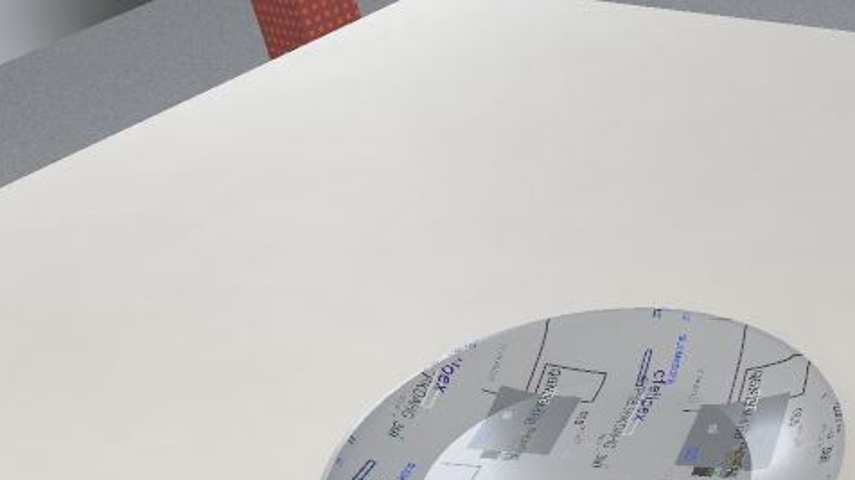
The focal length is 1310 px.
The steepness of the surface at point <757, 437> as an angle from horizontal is 18°.
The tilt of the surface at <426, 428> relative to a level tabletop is 20°.
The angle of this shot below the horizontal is 26°.
